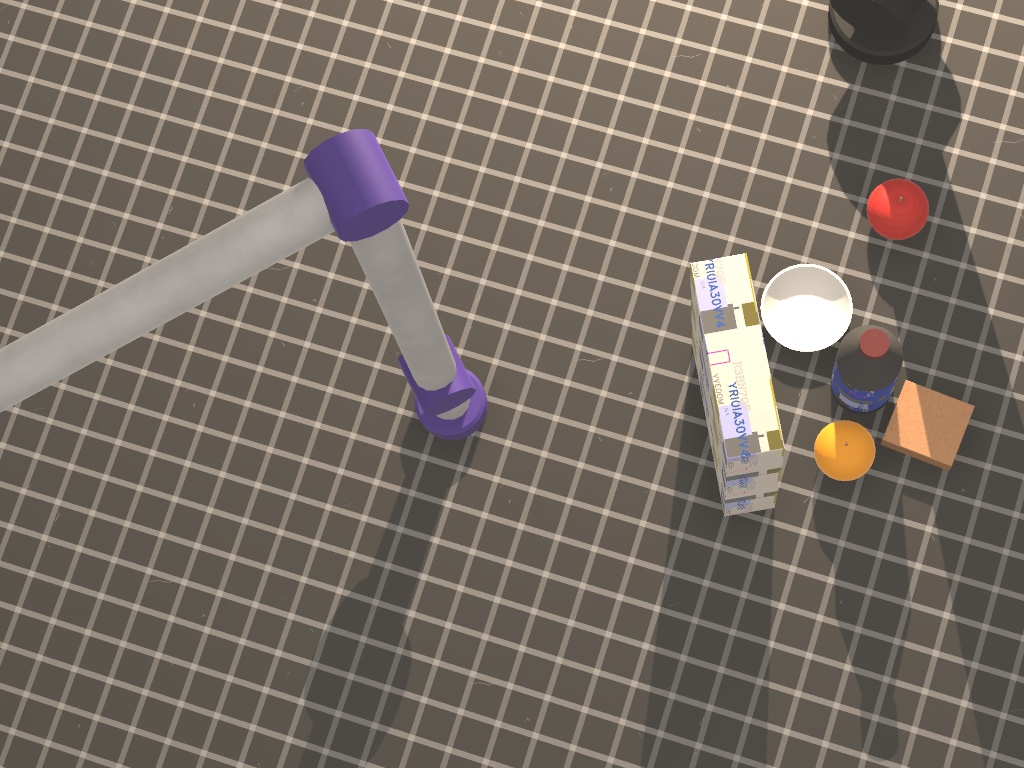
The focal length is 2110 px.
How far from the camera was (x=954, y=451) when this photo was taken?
7.441 feet

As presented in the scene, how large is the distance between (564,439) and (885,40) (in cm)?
57.0

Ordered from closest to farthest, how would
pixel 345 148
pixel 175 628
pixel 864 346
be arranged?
pixel 345 148
pixel 864 346
pixel 175 628

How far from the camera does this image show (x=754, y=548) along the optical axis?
7.516ft

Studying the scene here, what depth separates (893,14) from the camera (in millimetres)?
2270

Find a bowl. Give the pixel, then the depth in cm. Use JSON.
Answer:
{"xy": [806, 307], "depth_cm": 234.4}

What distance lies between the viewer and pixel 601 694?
226.9cm

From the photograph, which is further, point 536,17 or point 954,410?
point 536,17

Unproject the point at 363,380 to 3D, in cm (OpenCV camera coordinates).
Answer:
(-16.7, -0.4, 237.4)

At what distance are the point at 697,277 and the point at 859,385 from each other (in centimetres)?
26.2

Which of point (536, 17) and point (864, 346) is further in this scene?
point (536, 17)

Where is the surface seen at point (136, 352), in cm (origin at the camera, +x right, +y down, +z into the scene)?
(-42.9, -3.6, 240.6)

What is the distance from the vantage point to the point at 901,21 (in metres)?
2.280

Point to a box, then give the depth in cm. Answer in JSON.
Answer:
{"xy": [927, 425], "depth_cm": 227.7}

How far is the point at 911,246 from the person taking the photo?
235.3 centimetres

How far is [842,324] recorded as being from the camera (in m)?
2.323

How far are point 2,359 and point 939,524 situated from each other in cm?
105.0

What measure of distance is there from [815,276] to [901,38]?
0.277 m

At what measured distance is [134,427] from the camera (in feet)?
7.827
